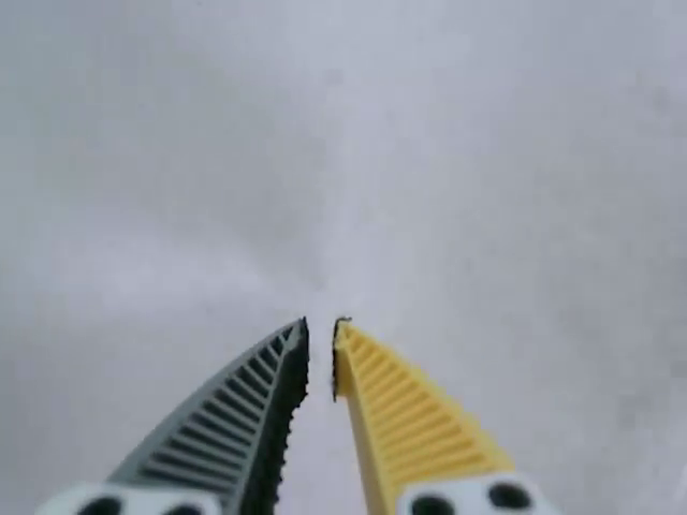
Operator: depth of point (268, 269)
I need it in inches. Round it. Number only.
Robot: 6
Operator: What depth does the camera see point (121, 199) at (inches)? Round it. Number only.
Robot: 6
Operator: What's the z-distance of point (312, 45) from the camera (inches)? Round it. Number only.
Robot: 5
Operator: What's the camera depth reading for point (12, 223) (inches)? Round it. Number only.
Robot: 6
